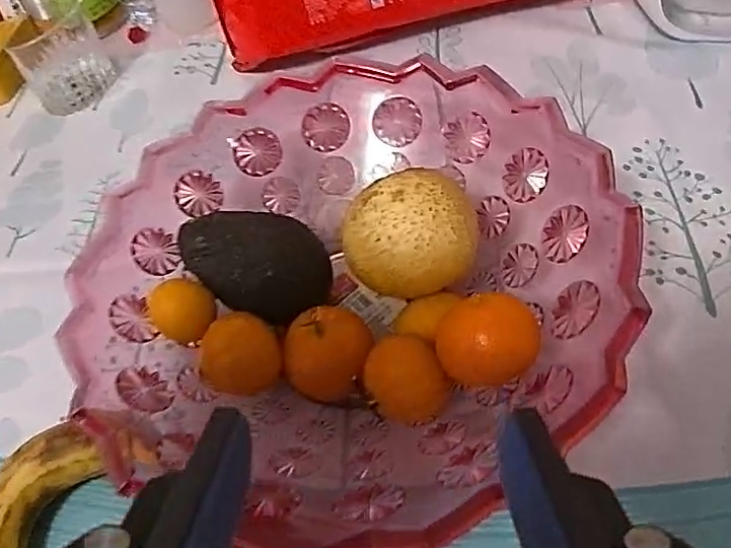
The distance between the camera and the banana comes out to 10.9 inches.
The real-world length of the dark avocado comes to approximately 3.2 inches.
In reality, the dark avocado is 2.0 inches wide.
